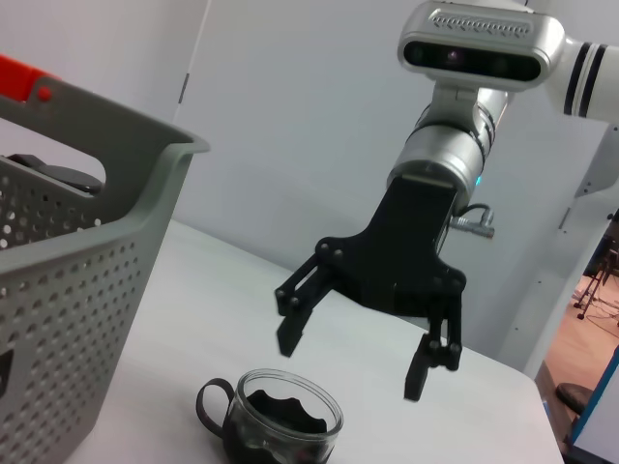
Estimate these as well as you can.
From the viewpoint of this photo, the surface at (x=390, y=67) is 79.7 cm away.
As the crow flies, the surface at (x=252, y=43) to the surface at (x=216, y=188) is 21.1 cm.
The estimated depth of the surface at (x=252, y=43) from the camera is 81.5 cm.
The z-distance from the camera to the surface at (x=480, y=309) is 85.0 cm.
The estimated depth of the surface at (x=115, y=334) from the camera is 32.2 cm.
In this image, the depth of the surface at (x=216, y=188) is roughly 86.0 cm.
